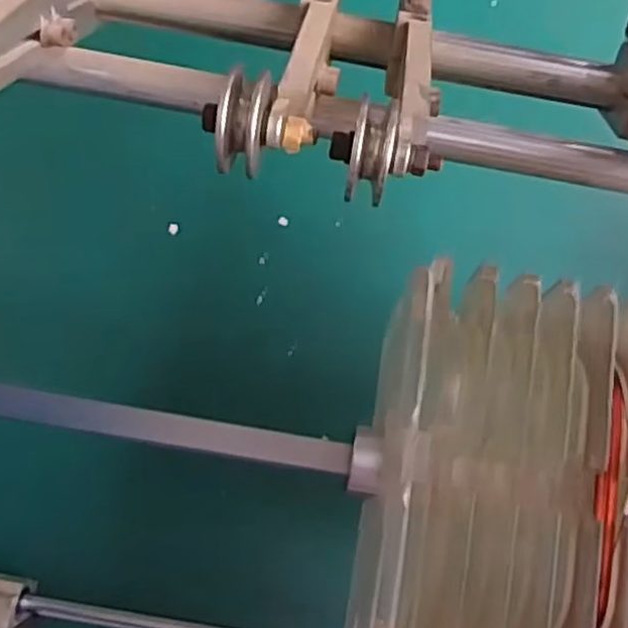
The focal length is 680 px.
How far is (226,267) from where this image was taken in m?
0.53

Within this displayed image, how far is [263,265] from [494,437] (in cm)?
26.9

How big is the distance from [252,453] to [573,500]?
153 mm

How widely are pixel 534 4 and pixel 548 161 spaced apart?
11.75 inches

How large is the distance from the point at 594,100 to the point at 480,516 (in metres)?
0.21

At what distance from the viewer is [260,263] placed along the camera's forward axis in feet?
1.73

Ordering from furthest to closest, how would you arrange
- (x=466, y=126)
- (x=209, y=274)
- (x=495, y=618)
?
(x=209, y=274)
(x=466, y=126)
(x=495, y=618)

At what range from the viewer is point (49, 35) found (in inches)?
11.85

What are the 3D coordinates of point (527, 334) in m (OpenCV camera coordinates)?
(0.099, 0.009, 0.311)

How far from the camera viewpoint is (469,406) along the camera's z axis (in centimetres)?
30.7

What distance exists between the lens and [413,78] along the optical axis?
273mm

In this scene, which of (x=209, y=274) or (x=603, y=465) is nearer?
(x=603, y=465)

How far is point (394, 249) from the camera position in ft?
1.76

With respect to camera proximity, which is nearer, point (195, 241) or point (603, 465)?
point (603, 465)

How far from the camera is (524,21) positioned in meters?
0.56

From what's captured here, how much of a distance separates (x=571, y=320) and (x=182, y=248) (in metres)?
0.32

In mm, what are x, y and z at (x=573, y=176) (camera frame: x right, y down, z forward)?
(124, -65, 324)

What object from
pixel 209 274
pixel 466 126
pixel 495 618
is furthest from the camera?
pixel 209 274

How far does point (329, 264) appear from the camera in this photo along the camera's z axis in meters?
0.53

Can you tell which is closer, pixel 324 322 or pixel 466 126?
pixel 466 126

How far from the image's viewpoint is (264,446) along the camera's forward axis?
13.32 inches

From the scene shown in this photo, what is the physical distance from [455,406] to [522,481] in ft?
0.15

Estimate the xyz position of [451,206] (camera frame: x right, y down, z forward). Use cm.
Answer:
(10.7, -8.4, 53.2)
